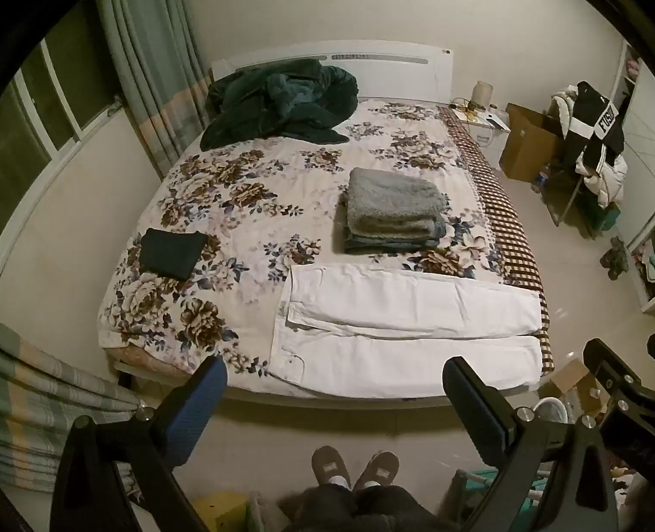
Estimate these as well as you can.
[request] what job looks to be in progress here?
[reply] It looks like clothes and other fabric items are being folded on a bed.
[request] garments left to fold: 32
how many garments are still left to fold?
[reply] 32 garments
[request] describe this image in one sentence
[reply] A high view of a bedroom shows a bed with a flowered cover, white pants, a folded grey stack and a dark green heap on it, with black robot arms at the bottom edges and someone's feet on the floor.
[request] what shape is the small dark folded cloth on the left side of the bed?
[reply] It's roughly rectangular.
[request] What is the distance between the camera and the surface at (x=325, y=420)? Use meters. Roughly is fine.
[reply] It's roughly 0.98 m from the lens.
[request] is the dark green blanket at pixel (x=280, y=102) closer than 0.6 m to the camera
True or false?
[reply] false
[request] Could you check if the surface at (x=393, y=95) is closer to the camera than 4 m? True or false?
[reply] true
